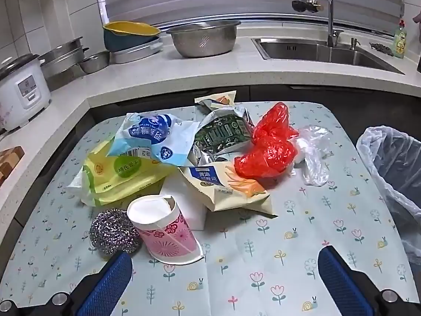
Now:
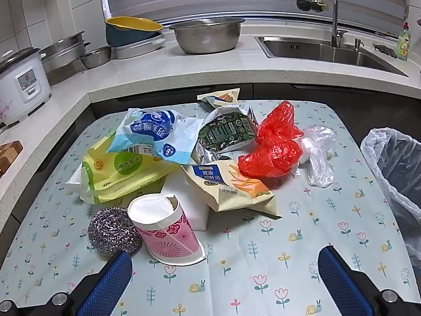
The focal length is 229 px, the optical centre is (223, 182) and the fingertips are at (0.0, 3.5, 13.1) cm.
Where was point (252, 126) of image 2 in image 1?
[248, 128]
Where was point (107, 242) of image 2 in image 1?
[108, 243]
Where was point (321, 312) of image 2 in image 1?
[317, 308]
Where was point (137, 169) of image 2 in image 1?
[136, 171]
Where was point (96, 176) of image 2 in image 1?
[97, 180]
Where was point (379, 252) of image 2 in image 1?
[375, 249]
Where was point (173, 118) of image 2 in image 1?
[169, 121]
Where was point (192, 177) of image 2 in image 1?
[189, 178]
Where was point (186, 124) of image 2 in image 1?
[182, 127]
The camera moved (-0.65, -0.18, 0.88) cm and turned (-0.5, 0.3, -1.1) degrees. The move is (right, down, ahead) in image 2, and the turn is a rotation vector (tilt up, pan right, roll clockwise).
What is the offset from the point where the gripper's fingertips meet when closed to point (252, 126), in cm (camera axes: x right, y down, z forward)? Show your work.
In image 1: (248, 128)
Lens distortion: small
With the camera's turn undone = (248, 128) rotated by (0.5, -0.3, 1.1) degrees = (248, 126)
Shift in x = 248 - 252 = -4 px, too small to triangulate
Depth by eye: about 35.7 cm
Right of the camera: about 4.8 cm
Down from the camera: about -8.9 cm
Offset = (right, down, depth) - fingertips = (4.8, -8.9, 35.7) - (0.0, 3.5, 13.1) = (4.8, -12.4, 22.6) cm
Between the fingers? no
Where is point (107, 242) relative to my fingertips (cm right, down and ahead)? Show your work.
In image 1: (108, 243)
Lens distortion: too large to triangulate
Depth by eye: about 25.3 cm
Right of the camera: about -14.4 cm
Down from the camera: about 7.5 cm
Offset = (right, down, depth) - fingertips = (-14.4, 7.5, 25.3) - (0.0, 3.5, 13.1) = (-14.4, 4.0, 12.2) cm
Between the fingers? no
